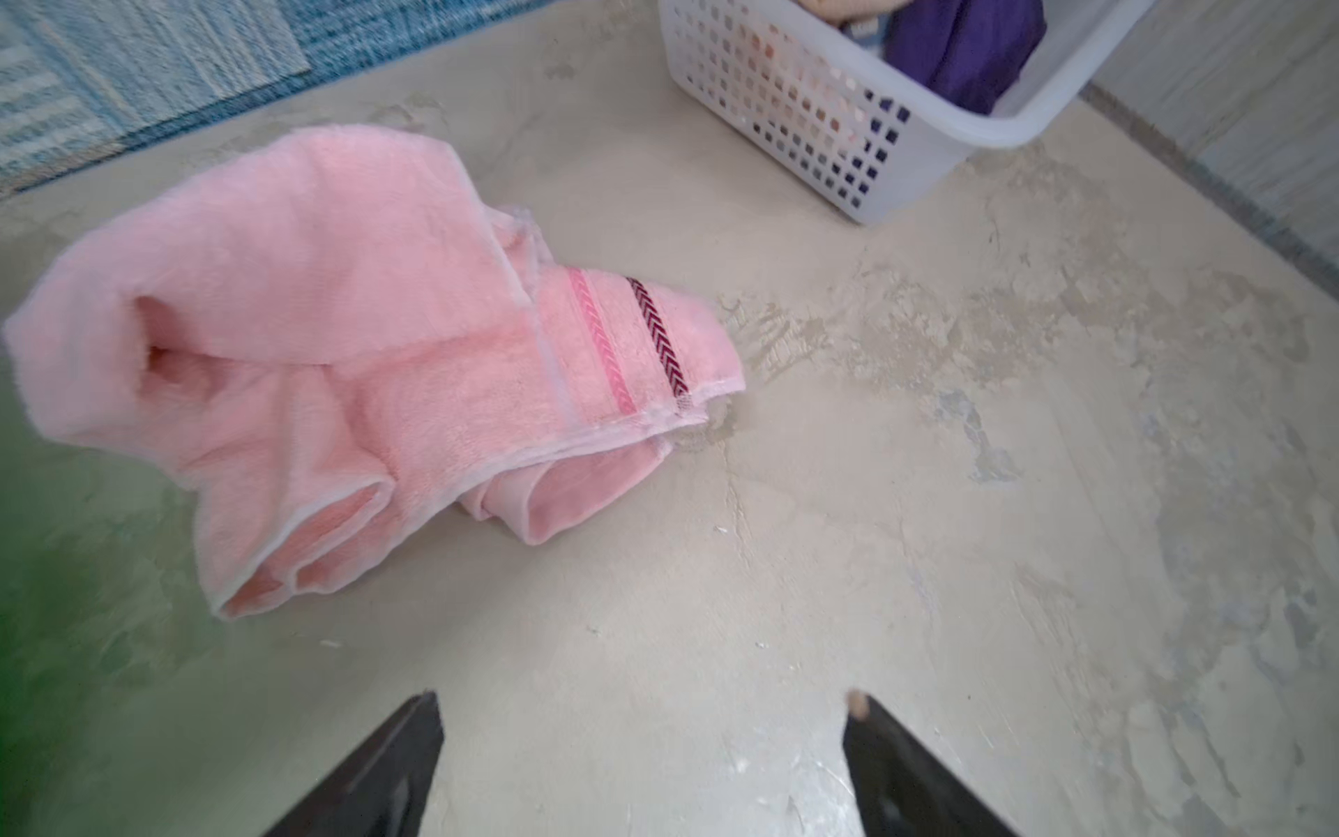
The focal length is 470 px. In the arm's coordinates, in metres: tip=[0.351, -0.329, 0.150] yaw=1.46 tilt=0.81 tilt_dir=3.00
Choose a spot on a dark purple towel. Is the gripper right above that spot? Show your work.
Dark purple towel: pixel (959, 44)
Going straight down, the gripper lands at: (626, 621)
Offset right in the picture ≈ 0.204 m
Offset up in the picture ≈ 0.309 m
Picture right, in the arm's axes = (cos(yaw), sin(yaw)) = (cos(1.46), sin(1.46)) = (0.111, 0.994)
Picture up, in the arm's axes = (-sin(yaw), cos(yaw)) = (-0.994, 0.111)
Move = offset right × picture right + offset up × picture up = 0.204 × (0.111, 0.994) + 0.309 × (-0.994, 0.111) = (-0.285, 0.237) m
New position = tip + move = (0.351, -0.329) + (-0.285, 0.237) = (0.066, -0.092) m
Distance to move = √((-0.285)² + 0.237²) = 0.371 m
Lined up (within 0.02 m)? 0.371 ≥ 0.02, so no
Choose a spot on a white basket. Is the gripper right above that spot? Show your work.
White basket: pixel (848, 123)
Going straight down, the gripper lands at: (626, 621)
Offset right in the picture ≈ 0.124 m
Offset up in the picture ≈ 0.246 m
Picture right, in the arm's axes = (cos(yaw), sin(yaw)) = (cos(1.46), sin(1.46)) = (0.111, 0.994)
Picture up, in the arm's axes = (-sin(yaw), cos(yaw)) = (-0.994, 0.111)
Move = offset right × picture right + offset up × picture up = 0.124 × (0.111, 0.994) + 0.246 × (-0.994, 0.111) = (-0.231, 0.151) m
New position = tip + move = (0.351, -0.329) + (-0.231, 0.151) = (0.120, -0.178) m
Distance to move = √((-0.231)² + 0.151²) = 0.276 m
Lined up (within 0.02 m)? 0.276 ≥ 0.02, so no
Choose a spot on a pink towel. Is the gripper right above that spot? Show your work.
Pink towel: pixel (332, 338)
Going straight down, the gripper lands at: (626, 621)
Offset right in the picture ≈ -0.134 m
Offset up in the picture ≈ 0.114 m
Picture right, in the arm's axes = (cos(yaw), sin(yaw)) = (cos(1.46), sin(1.46)) = (0.111, 0.994)
Picture up, in the arm's axes = (-sin(yaw), cos(yaw)) = (-0.994, 0.111)
Move = offset right × picture right + offset up × picture up = -0.134 × (0.111, 0.994) + 0.114 × (-0.994, 0.111) = (-0.128, -0.121) m
New position = tip + move = (0.351, -0.329) + (-0.128, -0.121) = (0.223, -0.450) m
Distance to move = √((-0.128)² + (-0.121)²) = 0.176 m
Lined up (within 0.02 m)? 0.176 ≥ 0.02, so no
